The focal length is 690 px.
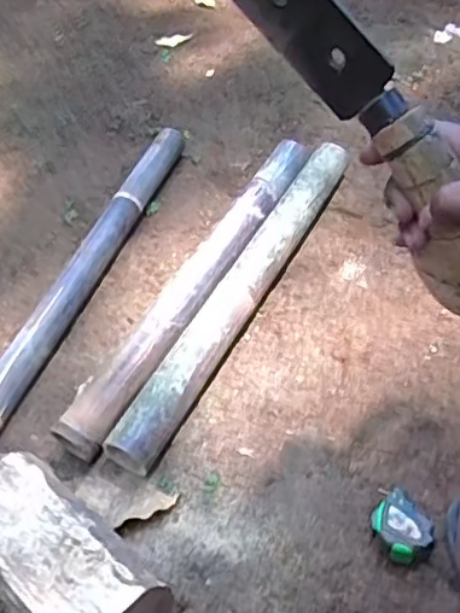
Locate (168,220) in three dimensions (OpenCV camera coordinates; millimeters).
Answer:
(-117, -167, 1331)

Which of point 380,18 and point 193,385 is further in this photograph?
point 380,18

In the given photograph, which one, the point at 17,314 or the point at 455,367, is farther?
the point at 17,314

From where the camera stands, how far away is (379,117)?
0.416 metres

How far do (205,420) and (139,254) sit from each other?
0.382 m

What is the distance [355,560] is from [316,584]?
0.057 m

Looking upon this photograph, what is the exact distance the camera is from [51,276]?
126.6 centimetres

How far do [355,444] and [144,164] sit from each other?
682 mm

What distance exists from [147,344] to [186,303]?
0.104m

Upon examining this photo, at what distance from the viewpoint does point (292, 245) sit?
1179mm

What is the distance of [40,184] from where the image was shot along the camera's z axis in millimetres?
1439

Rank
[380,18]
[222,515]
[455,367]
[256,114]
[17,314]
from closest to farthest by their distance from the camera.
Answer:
[222,515] → [455,367] → [17,314] → [256,114] → [380,18]

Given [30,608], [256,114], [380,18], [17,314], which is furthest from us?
[380,18]

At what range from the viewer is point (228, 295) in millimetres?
1100

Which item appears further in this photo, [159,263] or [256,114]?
[256,114]

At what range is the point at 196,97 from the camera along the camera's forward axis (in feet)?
5.181

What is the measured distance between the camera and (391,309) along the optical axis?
112.2 cm

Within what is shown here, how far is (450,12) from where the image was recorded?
66.75 inches

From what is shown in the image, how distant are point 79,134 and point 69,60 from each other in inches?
11.16

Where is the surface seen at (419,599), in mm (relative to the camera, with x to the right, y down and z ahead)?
(225, 344, 835)

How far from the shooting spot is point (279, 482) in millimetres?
950

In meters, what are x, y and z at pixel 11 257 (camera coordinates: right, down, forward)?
(-0.402, -0.092, 1.300)

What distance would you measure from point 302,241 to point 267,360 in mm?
262
